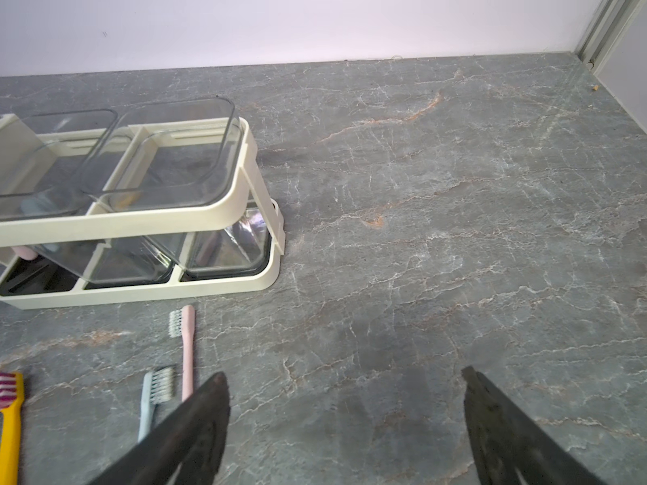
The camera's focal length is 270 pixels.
point <168, 372> z-depth (inches): 8.0
line length point <62, 451> to point <168, 372> (inches): 2.8
sensor-to-point <231, 29> distance (inches): 16.9
